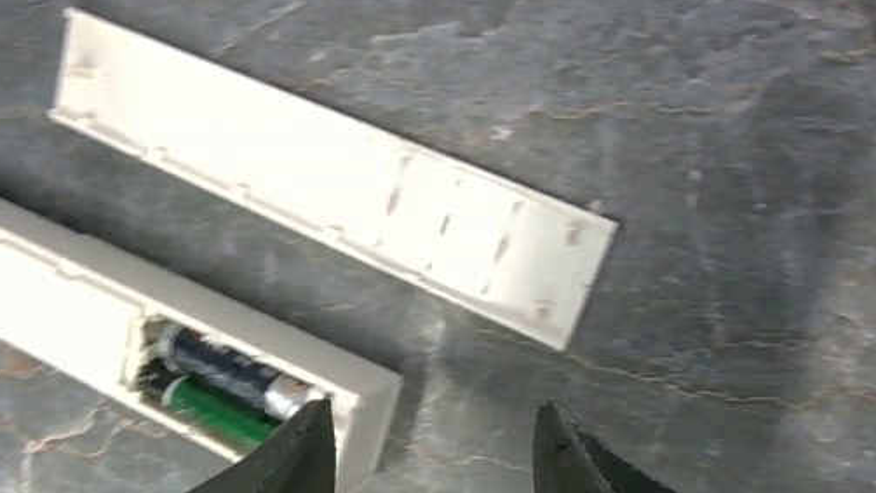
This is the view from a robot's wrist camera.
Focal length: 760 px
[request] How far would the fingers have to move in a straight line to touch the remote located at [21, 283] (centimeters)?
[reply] Estimated at 11.4 cm.
